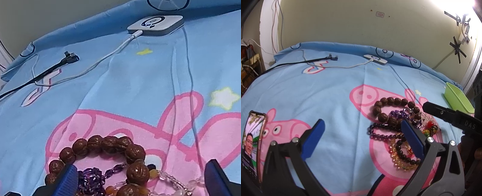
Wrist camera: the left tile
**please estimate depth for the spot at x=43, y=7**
roughly 0.47 m

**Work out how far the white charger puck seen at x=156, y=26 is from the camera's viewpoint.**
roughly 0.32 m

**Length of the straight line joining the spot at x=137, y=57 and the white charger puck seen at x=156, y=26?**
roughly 0.08 m

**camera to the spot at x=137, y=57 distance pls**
roughly 0.29 m

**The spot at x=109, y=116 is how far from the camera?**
roughly 0.22 m

